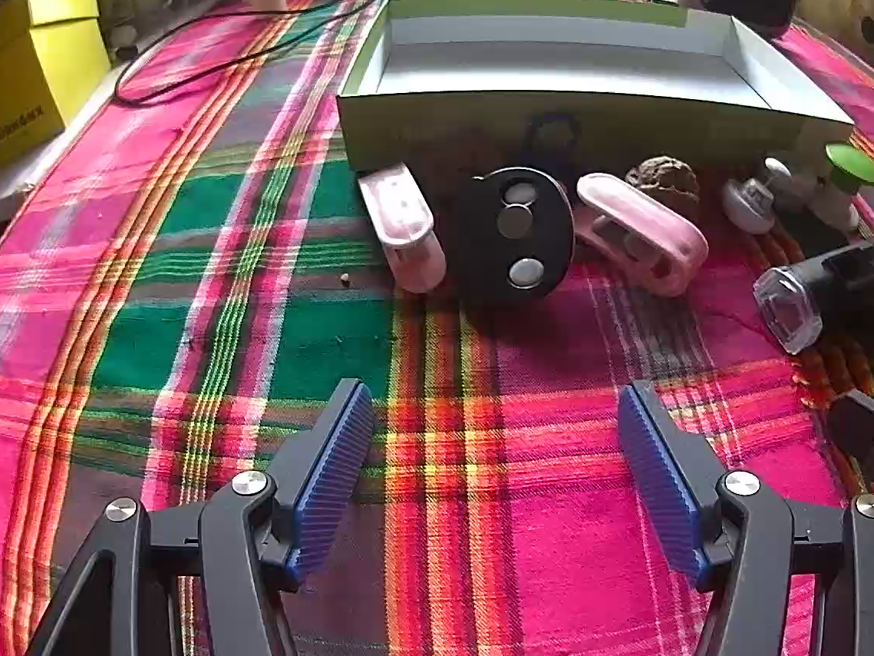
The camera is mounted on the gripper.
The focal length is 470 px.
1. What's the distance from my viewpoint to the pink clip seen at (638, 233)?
14.0 centimetres.
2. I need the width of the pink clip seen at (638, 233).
2.5 centimetres.
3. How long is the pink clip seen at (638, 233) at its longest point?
4.3 centimetres.
